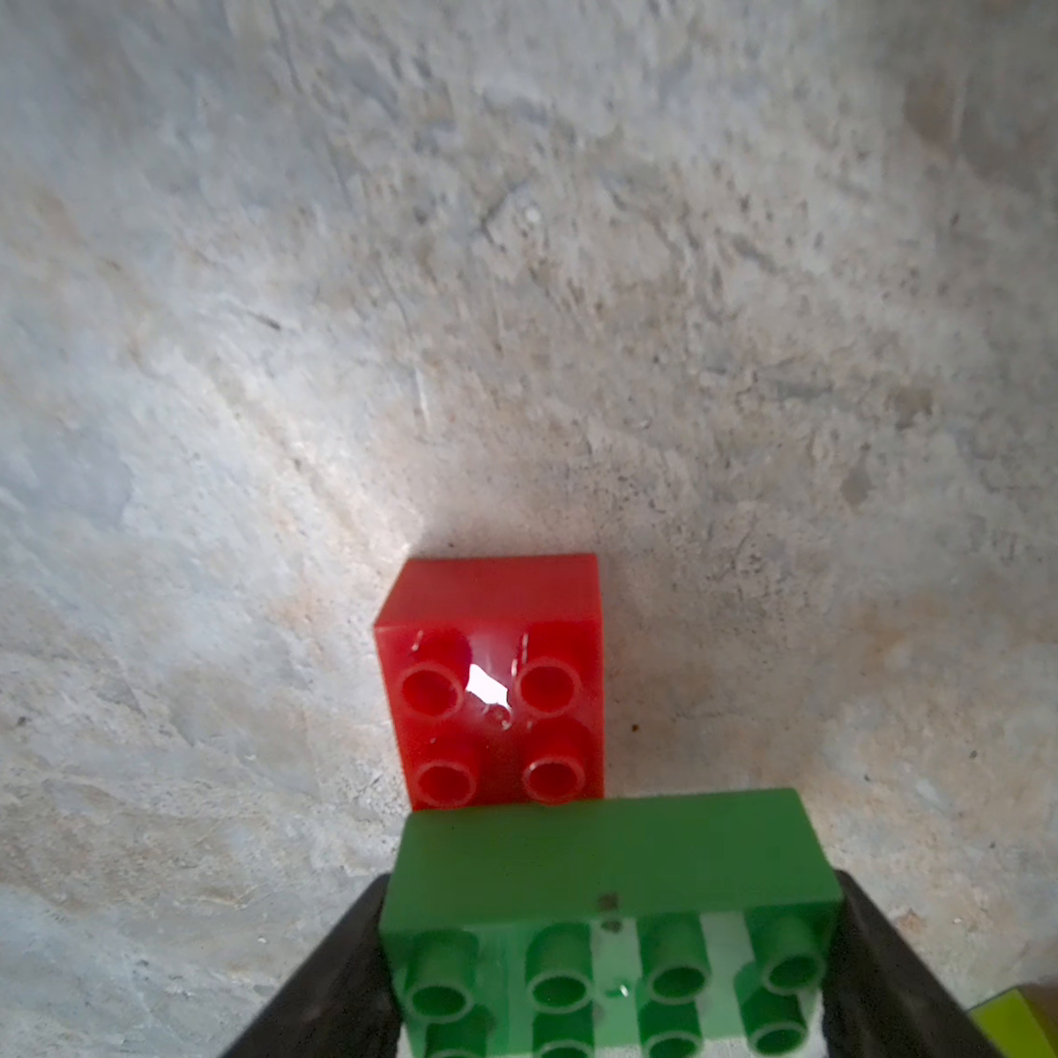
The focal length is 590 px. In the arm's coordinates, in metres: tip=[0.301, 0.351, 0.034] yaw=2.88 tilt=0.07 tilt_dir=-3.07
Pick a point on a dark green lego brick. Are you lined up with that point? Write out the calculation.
Dark green lego brick: at (609, 869)
Spot straight below the gripper: (605, 897)
Offset right in the picture ≈ 0.000 m
Offset up in the picture ≈ 0.015 m
Picture right, in the arm's axes = (cos(yaw), sin(yaw)) = (cos(2.88), sin(2.88)) = (-0.966, 0.259)
Picture up, in the arm's axes = (-sin(yaw), cos(yaw)) = (-0.259, -0.966)
Move = offset right × picture right + offset up × picture up = 0.000 × (-0.966, 0.259) + 0.015 × (-0.259, -0.966) = (-0.004, -0.014) m
New position = tip + move = (0.301, 0.351) + (-0.004, -0.014) = (0.297, 0.337) m
Length of the move = √((-0.004)² + (-0.014)²) = 0.015 m
Lined up (within 0.02 m)? 0.015 < 0.02, so yes
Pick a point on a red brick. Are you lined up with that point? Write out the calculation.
Red brick: at (502, 679)
Spot straight below the gripper: (605, 897)
Offset right in the picture ≈ -0.014 m
Offset up in the picture ≈ 0.038 m
Picture right, in the arm's axes = (cos(yaw), sin(yaw)) = (cos(2.88), sin(2.88)) = (-0.966, 0.259)
Picture up, in the arm's axes = (-sin(yaw), cos(yaw)) = (-0.259, -0.966)
Move = offset right × picture right + offset up × picture up = -0.014 × (-0.966, 0.259) + 0.038 × (-0.259, -0.966) = (0.004, -0.040) m
New position = tip + move = (0.301, 0.351) + (0.004, -0.040) = (0.305, 0.311) m
Length of the move = √(0.004² + (-0.040)²) = 0.040 m
Lined up (within 0.02 m)? 0.040 ≥ 0.02, so no
